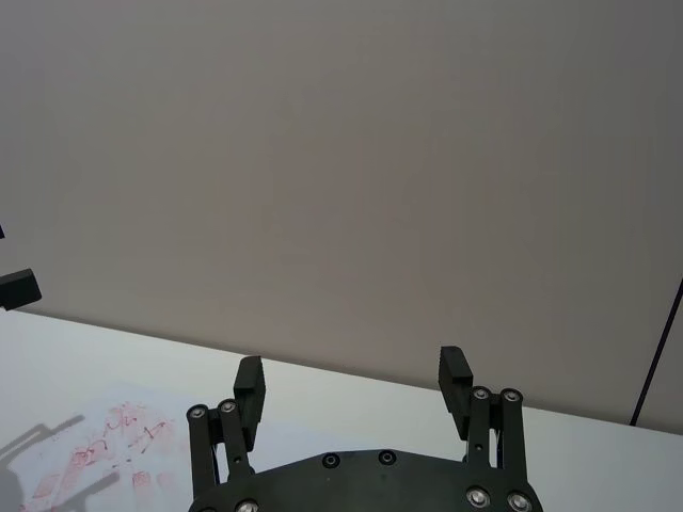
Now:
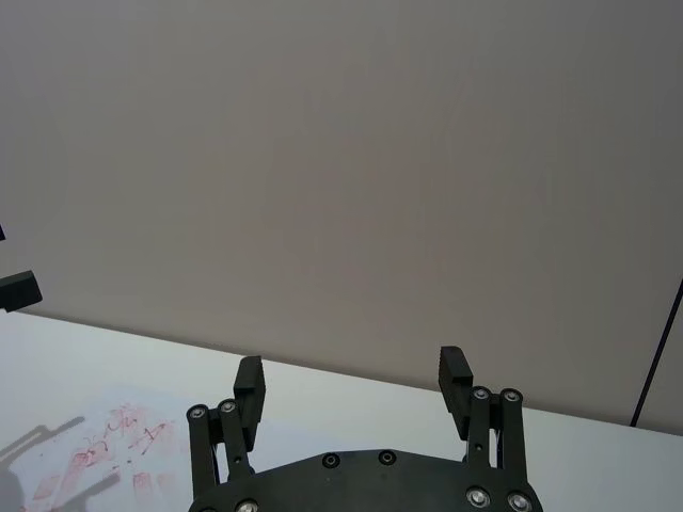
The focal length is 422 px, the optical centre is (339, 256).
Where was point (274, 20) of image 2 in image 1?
[276, 20]
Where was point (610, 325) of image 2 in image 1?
[611, 325]
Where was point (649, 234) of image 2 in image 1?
[649, 233]
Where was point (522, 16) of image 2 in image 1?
[523, 16]
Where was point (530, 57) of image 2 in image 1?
[532, 56]
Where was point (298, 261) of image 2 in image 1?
[298, 261]
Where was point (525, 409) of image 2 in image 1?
[525, 408]
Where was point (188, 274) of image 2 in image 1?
[188, 273]
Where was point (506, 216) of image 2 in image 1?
[507, 215]
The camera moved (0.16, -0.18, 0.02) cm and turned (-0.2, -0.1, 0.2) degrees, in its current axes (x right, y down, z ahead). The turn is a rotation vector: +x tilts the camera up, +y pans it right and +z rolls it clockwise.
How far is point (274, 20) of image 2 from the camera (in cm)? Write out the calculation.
In image 1: (276, 20)
Lens distortion: small
Corrected for the turn = (276, 20) rotated by (0.2, 0.1, -0.2) degrees = (276, 18)
Parallax in x = 276 - 274 = 2 px, too small to triangulate
Depth ≈ 35.6 cm
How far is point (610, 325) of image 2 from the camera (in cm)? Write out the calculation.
In image 1: (611, 325)
Lens distortion: small
Corrected for the turn = (611, 325) rotated by (0.2, 0.1, -0.2) degrees = (612, 323)
Parallax in x = 612 - 610 = 2 px, too small to triangulate
Depth ≈ 34.3 cm
